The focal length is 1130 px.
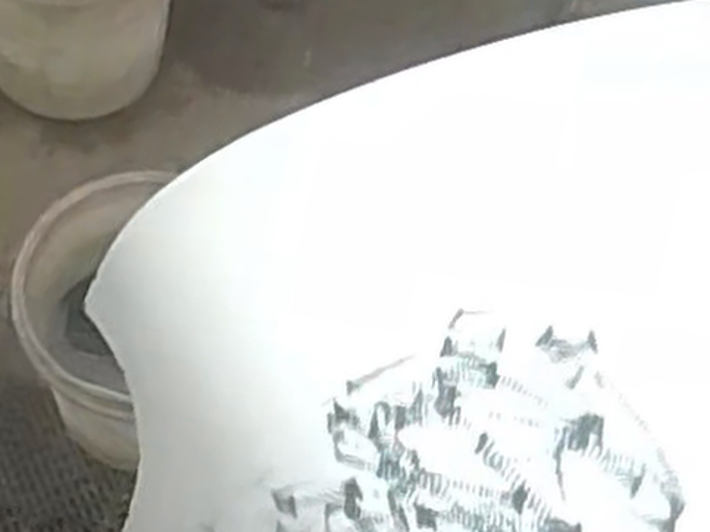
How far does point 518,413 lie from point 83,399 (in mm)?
776

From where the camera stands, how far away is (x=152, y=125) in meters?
1.656

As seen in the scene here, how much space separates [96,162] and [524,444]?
1249 mm

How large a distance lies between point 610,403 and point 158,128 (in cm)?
124.4

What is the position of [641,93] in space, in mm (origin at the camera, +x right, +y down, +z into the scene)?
(140, -85, 596)

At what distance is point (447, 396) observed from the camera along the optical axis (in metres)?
0.521

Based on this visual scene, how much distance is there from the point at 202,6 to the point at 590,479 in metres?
1.491

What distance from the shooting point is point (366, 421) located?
533mm

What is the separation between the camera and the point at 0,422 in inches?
56.84

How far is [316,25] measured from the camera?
183.6 cm

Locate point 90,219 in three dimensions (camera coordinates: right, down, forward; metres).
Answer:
(-0.296, -0.051, 1.239)

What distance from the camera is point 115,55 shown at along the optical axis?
1.593m

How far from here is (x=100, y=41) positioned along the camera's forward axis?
5.192 feet

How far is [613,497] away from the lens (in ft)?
1.631

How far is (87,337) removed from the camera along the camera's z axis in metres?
1.340

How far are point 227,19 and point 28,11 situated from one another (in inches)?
19.53

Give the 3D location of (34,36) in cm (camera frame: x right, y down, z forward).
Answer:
(-41.5, -29.6, 144.3)
